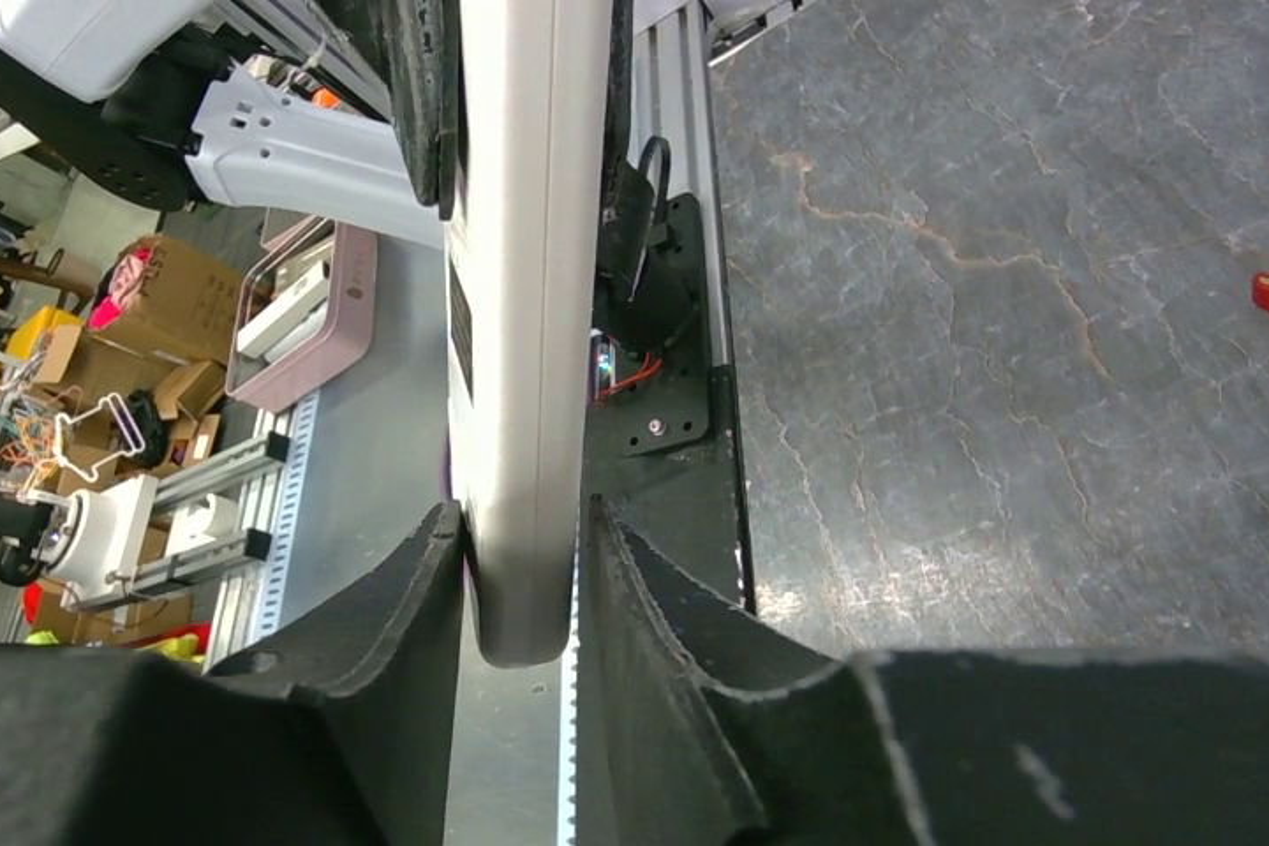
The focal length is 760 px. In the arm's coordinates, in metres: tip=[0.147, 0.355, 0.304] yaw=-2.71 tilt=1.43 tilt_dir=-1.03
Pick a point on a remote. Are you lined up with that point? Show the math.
Remote: pixel (522, 353)
Going straight down, the gripper lands at: (526, 512)
Gap right in the image ~ 0.032 m
Gap up in the image ~ 0.002 m
Image right, in the arm's axes = (cos(yaw), sin(yaw)) = (cos(-2.71), sin(-2.71)) = (-0.908, -0.418)
Image up, in the arm's axes = (-sin(yaw), cos(yaw)) = (0.418, -0.908)
Move = gap right * image right + gap up * image up = 0.032 * (-0.908, -0.418) + 0.002 * (0.418, -0.908) = (-0.028, -0.015) m
New position = tip + move = (0.147, 0.355) + (-0.028, -0.015) = (0.119, 0.340) m
Distance to move = sqrt((-0.028)**2 + (-0.015)**2) = 0.032 m
Lined up (within 0.02 m)? 0.032 >= 0.02, so no
